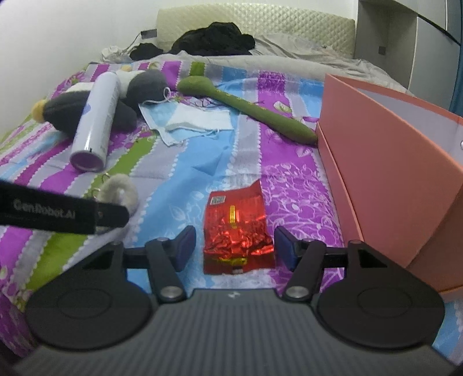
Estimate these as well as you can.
**Question:** If this photo were flipped vertically, which side would the pink box seen at [391, 151] be on, left or right?
**Answer:** right

**Question:** Which half of the photo should I crop off to keep the part of the pink box seen at [391, 151], left or right?
**Answer:** left

